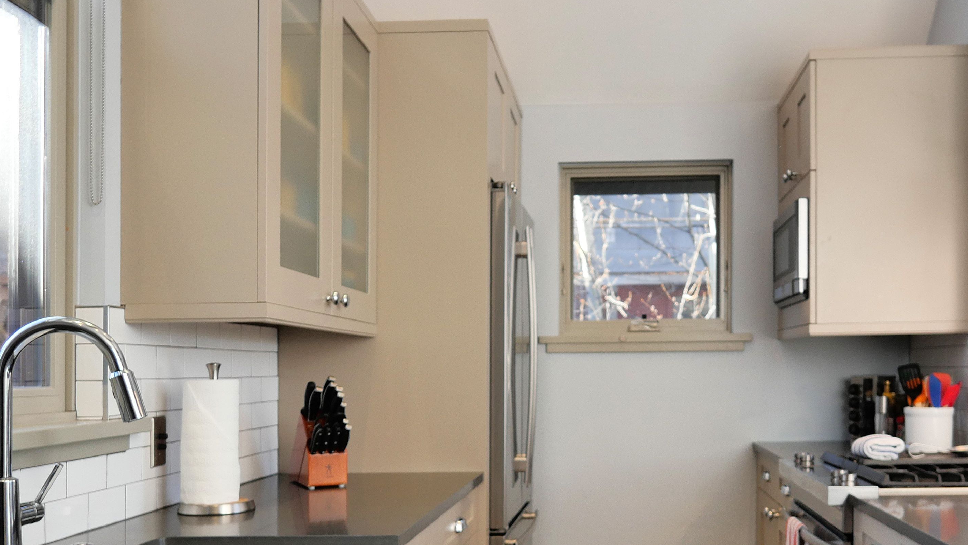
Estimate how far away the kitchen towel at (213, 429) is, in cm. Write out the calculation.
Opposite edges: (210, 363), (209, 505)
Actual span ~ 33.5 cm
Apparent span = sqrt((210 - 209)**2 + (505 - 363)**2) = 142 px
Focal length ~ 880 px
Depth = focal length * actual span / apparent span = 880 * 33.5 / 142 = 207.6 cm
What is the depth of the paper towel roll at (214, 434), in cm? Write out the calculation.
Opposite edges: (212, 379), (209, 504)
Actual span ~ 29.6 cm
Apparent span = sqrt((212 - 209)**2 + (504 - 379)**2) = 125 px
Depth = focal length * actual span / apparent span = 880 * 29.6 / 125 = 208.4 cm
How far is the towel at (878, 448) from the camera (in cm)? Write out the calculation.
Opposite edges: (850, 446), (906, 446)
Actual span ~ 20.4 cm
Apparent span = 906 - 850 = 56 px
Depth = focal length * actual span / apparent span = 880 * 20.4 / 56 = 320.6 cm
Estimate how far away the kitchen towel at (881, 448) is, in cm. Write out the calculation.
Opposite edges: (850, 446), (906, 446)
Actual span ~ 20.4 cm
Apparent span = 906 - 850 = 56 px
Depth = focal length * actual span / apparent span = 880 * 20.4 / 56 = 320.6 cm
